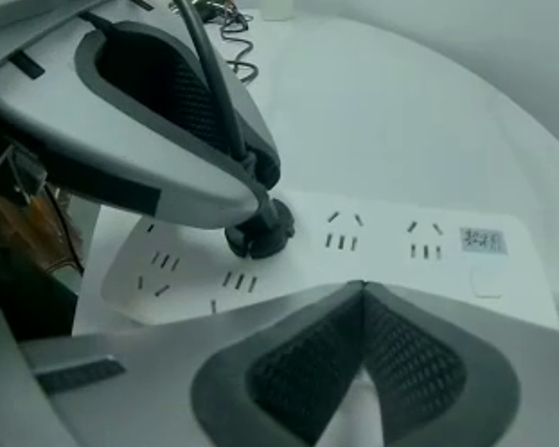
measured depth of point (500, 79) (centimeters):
31.7
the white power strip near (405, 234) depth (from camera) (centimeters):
13.5
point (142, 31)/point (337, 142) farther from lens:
point (337, 142)
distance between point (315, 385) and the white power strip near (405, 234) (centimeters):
8.7
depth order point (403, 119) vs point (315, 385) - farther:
point (403, 119)
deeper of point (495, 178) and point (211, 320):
point (495, 178)
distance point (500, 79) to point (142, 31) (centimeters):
51.6
